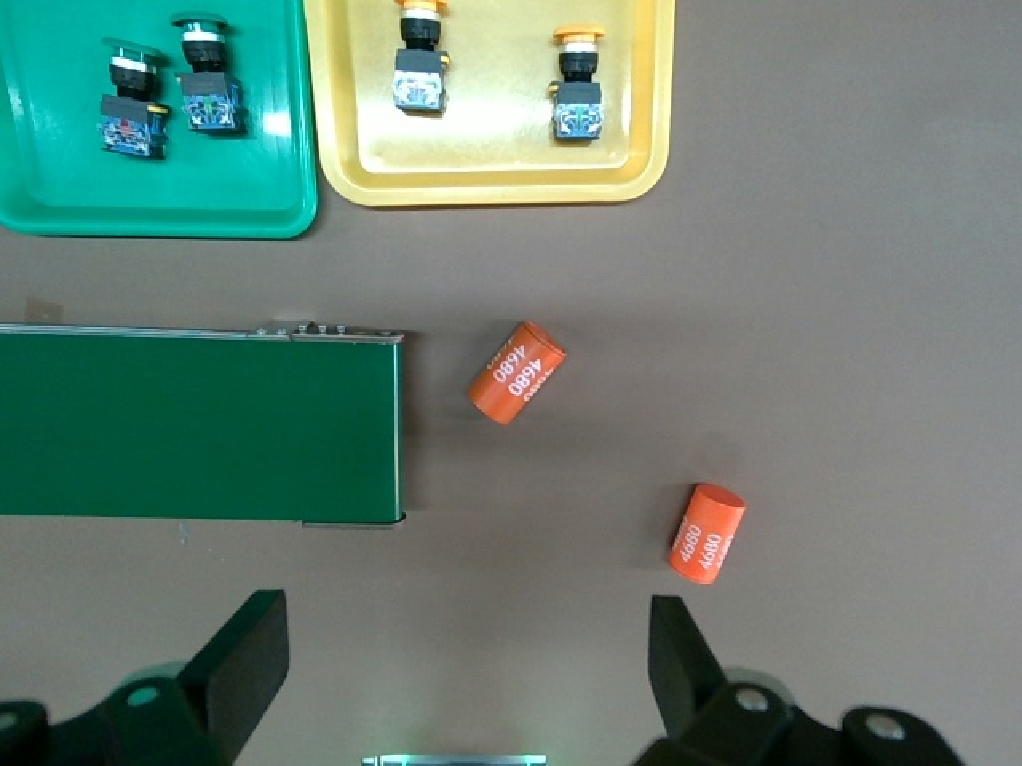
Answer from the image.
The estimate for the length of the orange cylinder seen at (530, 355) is 8 cm.
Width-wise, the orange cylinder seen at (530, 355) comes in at 4 cm.
